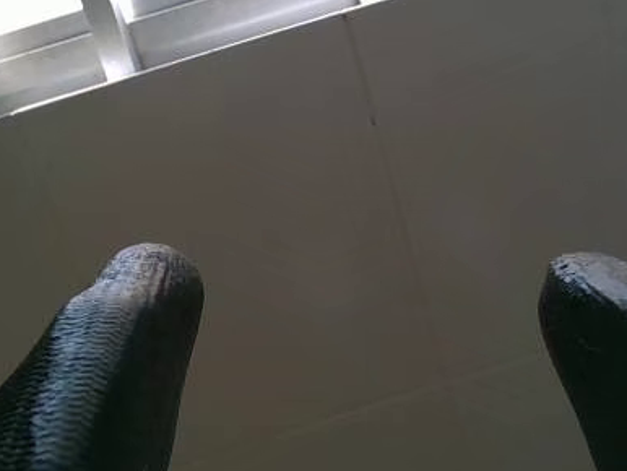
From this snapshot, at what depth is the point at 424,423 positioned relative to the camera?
43.3 cm

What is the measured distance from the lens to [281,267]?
39.4 centimetres

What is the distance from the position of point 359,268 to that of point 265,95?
0.384 ft

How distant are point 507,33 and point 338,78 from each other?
99 millimetres

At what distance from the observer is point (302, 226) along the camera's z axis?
15.27 inches

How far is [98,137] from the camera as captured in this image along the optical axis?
1.197 feet

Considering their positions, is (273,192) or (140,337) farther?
(273,192)

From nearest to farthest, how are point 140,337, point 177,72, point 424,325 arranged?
point 140,337 < point 177,72 < point 424,325

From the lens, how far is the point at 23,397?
0.065 meters

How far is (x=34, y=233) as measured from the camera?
0.378 metres

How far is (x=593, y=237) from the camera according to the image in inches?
15.85

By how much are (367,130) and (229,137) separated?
7.8 centimetres

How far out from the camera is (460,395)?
429 millimetres

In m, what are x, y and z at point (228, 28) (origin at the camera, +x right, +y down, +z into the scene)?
(-0.056, -0.137, 0.431)

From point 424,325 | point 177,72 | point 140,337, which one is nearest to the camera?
point 140,337

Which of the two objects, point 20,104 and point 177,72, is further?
point 20,104

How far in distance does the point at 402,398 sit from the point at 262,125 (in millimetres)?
196

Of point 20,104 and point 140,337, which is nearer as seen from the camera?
point 140,337

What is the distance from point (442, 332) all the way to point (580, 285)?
0.339m

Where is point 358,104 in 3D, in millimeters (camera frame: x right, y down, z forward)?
(25, -74, 369)

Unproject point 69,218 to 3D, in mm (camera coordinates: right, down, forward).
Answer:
(-138, -10, 377)

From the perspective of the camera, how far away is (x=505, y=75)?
1.214ft

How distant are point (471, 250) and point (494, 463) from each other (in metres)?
0.153
